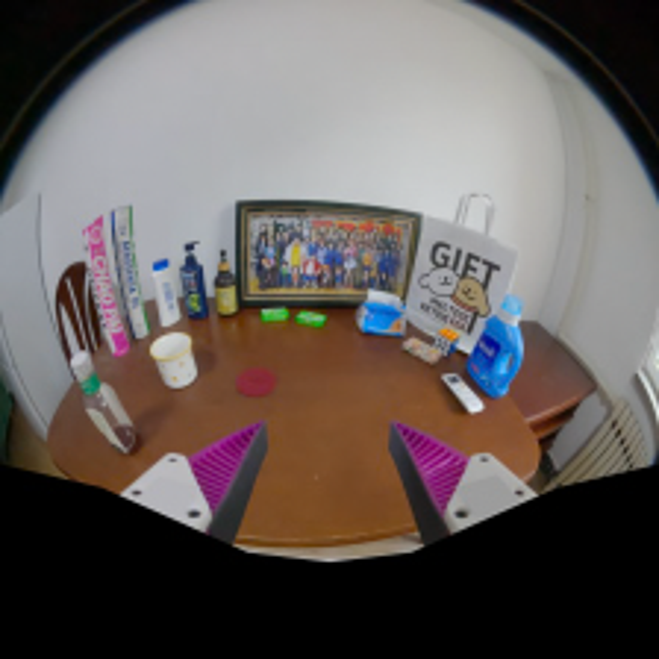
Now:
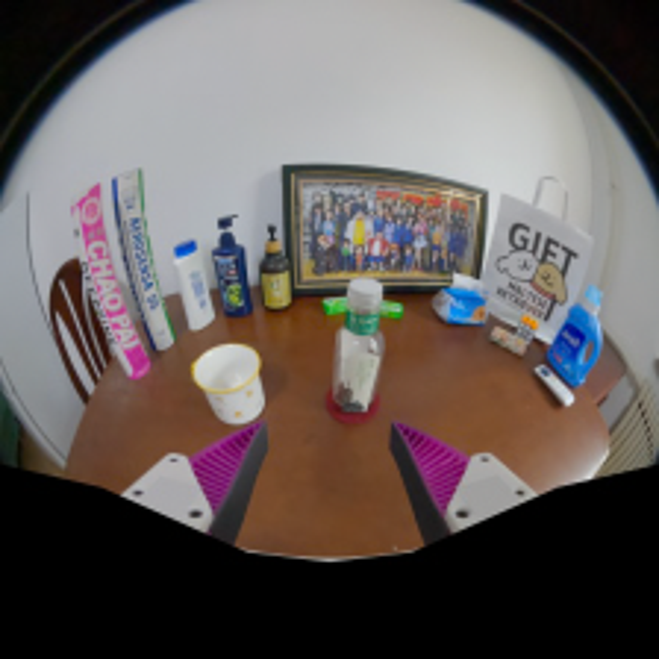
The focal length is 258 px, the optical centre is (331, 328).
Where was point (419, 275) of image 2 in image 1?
[349, 291]
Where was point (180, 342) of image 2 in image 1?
[153, 334]
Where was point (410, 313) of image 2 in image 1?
[333, 323]
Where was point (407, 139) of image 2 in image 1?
[345, 173]
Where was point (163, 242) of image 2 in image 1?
[145, 259]
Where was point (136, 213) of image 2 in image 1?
[127, 237]
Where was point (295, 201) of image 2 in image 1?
[244, 230]
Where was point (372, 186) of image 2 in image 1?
[309, 217]
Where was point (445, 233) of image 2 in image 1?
[376, 255]
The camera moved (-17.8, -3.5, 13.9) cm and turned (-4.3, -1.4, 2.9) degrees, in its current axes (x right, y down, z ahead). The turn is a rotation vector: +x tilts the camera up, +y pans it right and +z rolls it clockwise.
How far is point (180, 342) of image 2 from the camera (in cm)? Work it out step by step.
In image 1: (153, 334)
Lens distortion: too large to triangulate
Depth by eye ~ 50.3 cm
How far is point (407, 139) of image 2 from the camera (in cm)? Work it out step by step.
In image 1: (345, 173)
Lens distortion: too large to triangulate
Depth by eye ~ 54.7 cm
